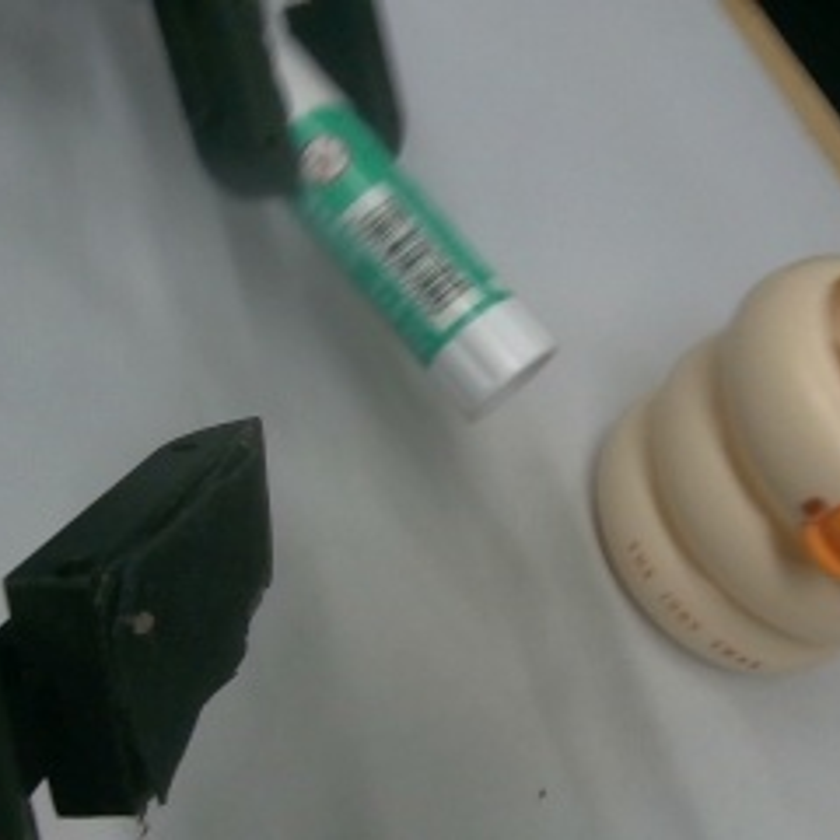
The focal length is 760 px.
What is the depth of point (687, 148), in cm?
40.4
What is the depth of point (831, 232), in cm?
42.4
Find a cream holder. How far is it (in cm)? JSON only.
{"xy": [747, 446], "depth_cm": 18.7}
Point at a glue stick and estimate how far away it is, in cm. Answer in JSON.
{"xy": [474, 334], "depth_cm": 15.0}
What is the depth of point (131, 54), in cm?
27.2
